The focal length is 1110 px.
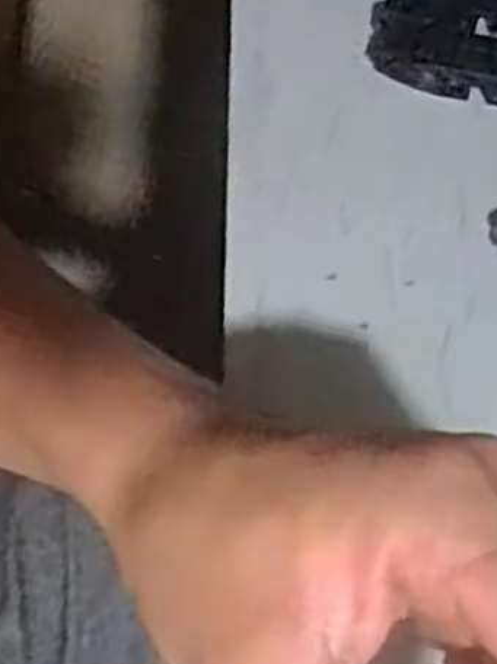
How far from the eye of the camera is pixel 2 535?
0.44 metres

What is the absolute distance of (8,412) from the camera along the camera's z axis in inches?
11.79

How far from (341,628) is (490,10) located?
0.29m

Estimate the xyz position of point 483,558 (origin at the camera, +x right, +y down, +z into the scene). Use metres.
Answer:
(0.044, 0.042, 0.202)

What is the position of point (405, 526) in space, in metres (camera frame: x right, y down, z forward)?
(0.030, 0.037, 0.210)

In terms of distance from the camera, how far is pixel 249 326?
385mm

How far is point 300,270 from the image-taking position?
1.292 feet

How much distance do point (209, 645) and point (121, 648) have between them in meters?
0.21

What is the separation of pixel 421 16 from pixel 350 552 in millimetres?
285

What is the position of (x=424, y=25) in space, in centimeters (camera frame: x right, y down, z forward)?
(6.9, -12.0, 43.7)

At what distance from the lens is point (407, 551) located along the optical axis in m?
0.21

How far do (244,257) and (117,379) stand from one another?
12.1cm

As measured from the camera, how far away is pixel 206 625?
0.732 ft

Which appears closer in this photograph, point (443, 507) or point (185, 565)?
point (443, 507)

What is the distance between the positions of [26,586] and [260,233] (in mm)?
160

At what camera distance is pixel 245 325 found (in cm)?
38.6

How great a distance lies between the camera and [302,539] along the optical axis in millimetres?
219

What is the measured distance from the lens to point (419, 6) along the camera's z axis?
44.3 centimetres
